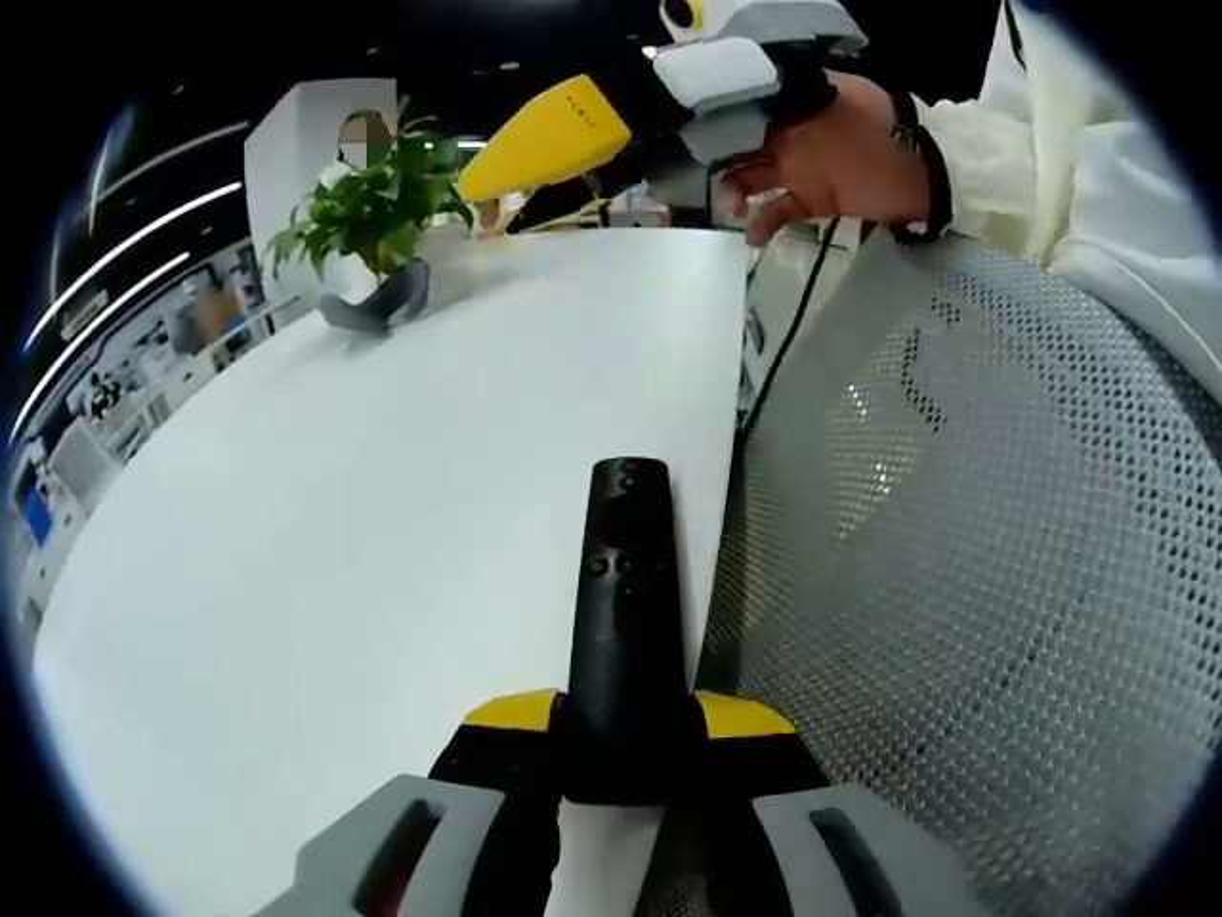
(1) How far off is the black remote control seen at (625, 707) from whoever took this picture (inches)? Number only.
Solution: 4.0
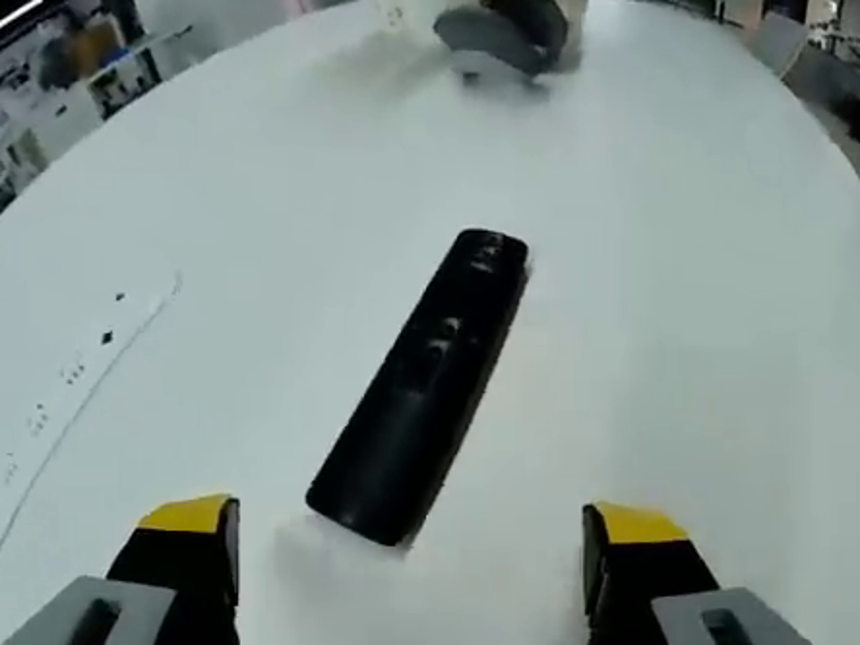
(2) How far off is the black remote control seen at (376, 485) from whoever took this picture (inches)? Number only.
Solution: 4.9
